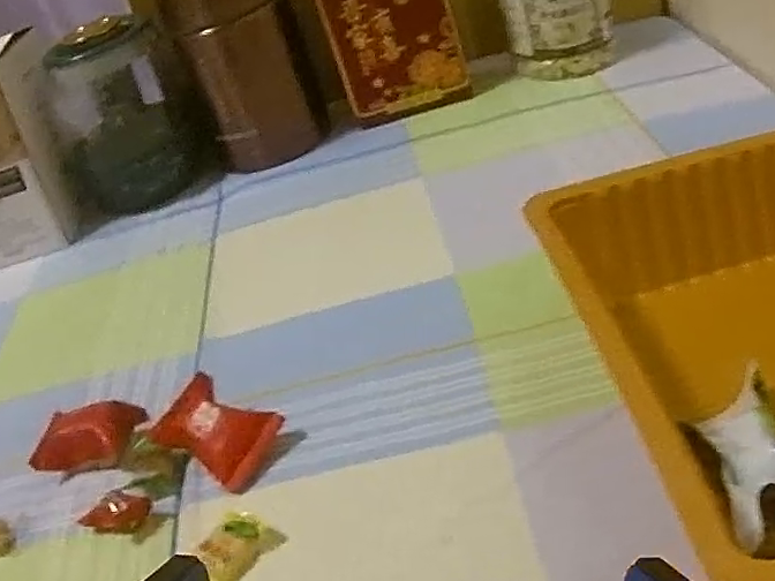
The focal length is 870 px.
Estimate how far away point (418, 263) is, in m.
0.557
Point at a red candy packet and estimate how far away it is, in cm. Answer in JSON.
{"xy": [230, 439], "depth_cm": 43.7}
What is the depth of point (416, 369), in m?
0.473
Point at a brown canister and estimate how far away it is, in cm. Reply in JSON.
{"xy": [223, 7], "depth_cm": 65.6}
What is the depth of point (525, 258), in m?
0.528
